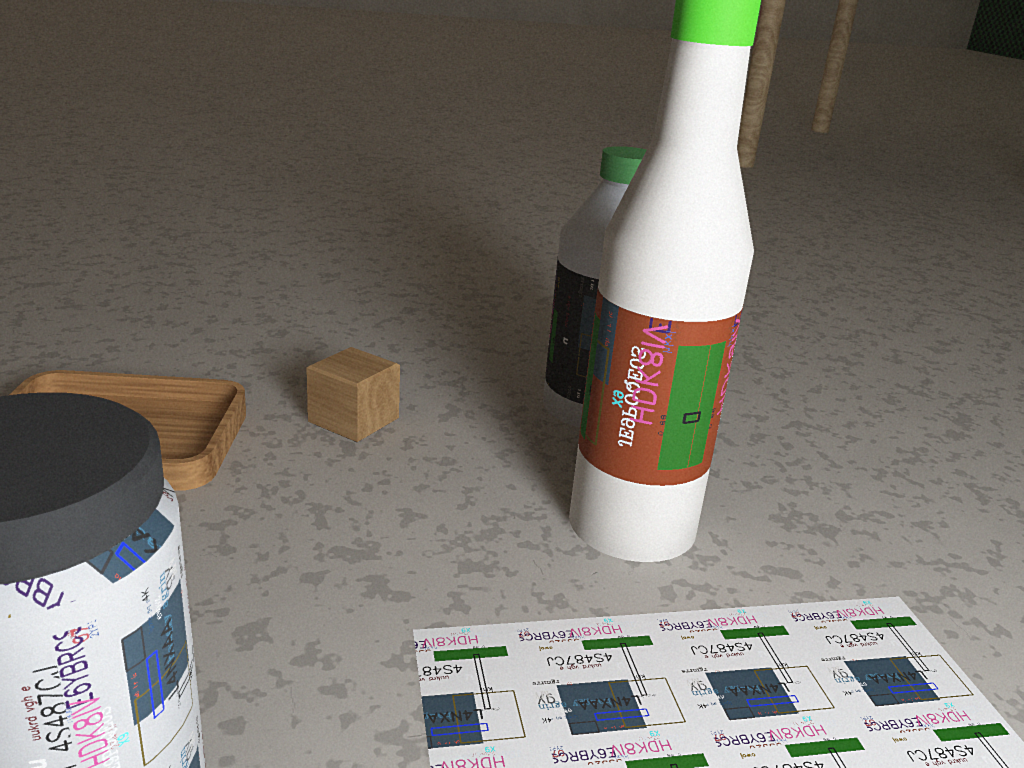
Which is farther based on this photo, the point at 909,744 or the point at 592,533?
the point at 592,533

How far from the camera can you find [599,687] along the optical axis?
0.328 metres

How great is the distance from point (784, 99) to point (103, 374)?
1.612 m

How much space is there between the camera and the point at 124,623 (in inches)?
7.87

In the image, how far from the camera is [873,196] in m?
1.080

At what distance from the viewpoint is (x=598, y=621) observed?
0.361m

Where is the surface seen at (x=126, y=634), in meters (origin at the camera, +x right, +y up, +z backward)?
(-0.086, -0.056, -0.201)

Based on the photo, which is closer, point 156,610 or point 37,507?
point 37,507

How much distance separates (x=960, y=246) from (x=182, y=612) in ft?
2.920

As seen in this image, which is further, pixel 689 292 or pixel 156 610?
pixel 689 292

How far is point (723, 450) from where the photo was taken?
0.494m

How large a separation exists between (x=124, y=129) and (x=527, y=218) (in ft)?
1.809

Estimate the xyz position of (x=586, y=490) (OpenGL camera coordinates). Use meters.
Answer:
(0.033, -0.047, -0.399)

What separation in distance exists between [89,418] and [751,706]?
0.798 feet

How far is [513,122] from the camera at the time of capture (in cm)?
133.6

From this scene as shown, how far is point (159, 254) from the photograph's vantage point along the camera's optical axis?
70.6cm

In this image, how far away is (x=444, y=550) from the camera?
0.395 metres

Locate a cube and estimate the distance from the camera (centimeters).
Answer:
[353, 393], 45.9 centimeters
